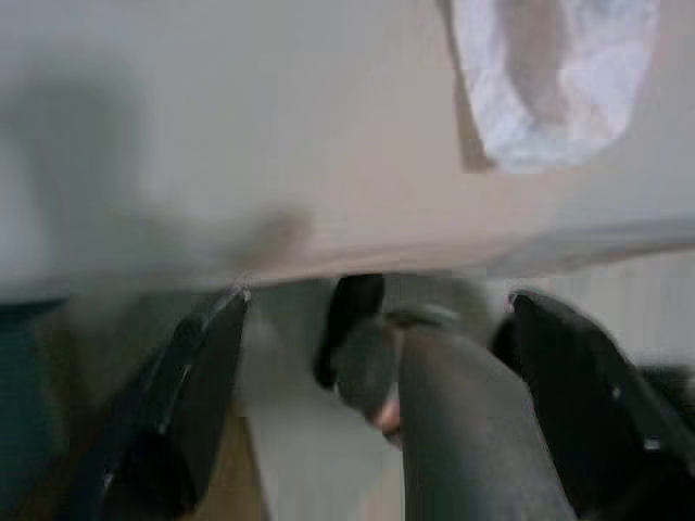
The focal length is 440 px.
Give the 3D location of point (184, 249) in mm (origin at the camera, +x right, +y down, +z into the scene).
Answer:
(-95, -5, 254)

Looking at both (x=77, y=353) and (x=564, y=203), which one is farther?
(x=77, y=353)

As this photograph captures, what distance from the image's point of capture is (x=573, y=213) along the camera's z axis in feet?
0.854

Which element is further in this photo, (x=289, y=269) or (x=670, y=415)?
(x=289, y=269)

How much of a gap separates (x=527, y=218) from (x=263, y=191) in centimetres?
15.3

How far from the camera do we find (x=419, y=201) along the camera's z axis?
9.97 inches

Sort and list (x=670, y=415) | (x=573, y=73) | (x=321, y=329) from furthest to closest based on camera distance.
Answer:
(x=321, y=329) > (x=573, y=73) > (x=670, y=415)

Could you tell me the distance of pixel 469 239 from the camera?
269 millimetres

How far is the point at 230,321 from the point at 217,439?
2.3 centimetres

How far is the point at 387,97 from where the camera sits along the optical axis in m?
0.240

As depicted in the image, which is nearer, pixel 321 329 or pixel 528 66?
pixel 528 66

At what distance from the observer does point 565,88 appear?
237mm

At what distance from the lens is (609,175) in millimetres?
248

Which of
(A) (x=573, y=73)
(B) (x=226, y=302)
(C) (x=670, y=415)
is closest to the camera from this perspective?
(C) (x=670, y=415)

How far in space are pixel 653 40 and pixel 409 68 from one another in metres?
0.128

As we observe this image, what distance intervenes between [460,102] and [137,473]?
0.228 metres

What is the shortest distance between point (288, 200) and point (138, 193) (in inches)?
3.26

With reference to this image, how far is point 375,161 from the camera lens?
248 millimetres

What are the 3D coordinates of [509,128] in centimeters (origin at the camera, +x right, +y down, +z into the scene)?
(8.7, -7.0, 24.2)

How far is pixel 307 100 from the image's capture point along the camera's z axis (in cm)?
24.5

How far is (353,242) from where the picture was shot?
26.3cm

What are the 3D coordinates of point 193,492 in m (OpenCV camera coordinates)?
(-0.025, 0.038, 0.072)

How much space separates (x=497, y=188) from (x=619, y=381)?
0.193 meters
